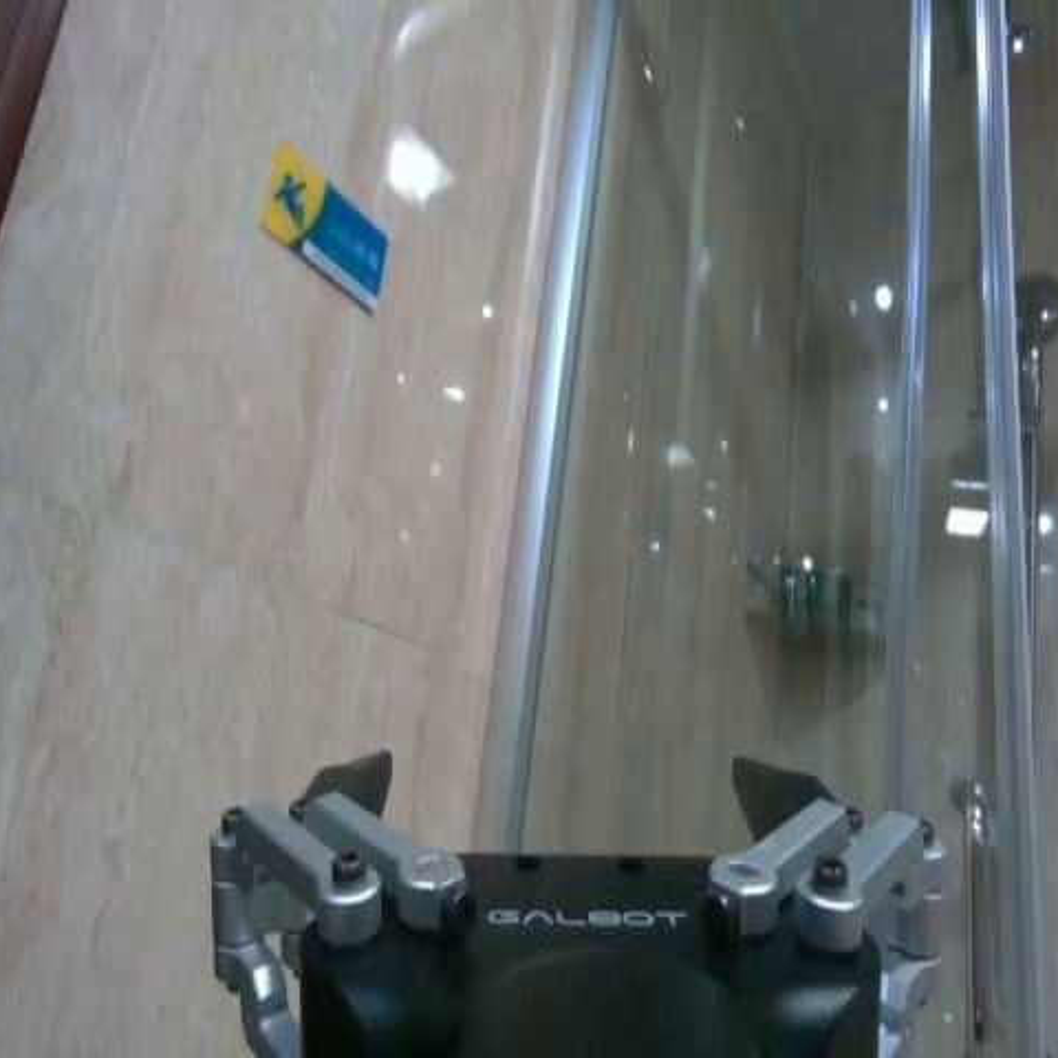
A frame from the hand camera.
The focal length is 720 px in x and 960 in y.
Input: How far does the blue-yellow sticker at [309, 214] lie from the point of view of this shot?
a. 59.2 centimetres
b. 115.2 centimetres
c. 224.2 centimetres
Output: a
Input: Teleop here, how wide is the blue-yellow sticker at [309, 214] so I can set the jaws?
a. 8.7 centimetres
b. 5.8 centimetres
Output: b
